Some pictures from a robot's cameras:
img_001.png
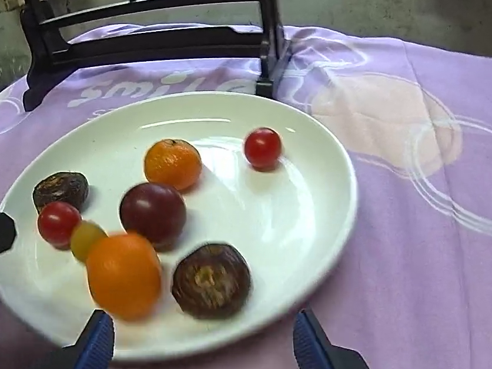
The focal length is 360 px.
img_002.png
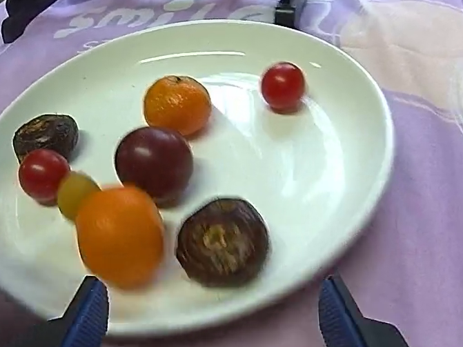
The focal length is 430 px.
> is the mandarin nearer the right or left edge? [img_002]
left
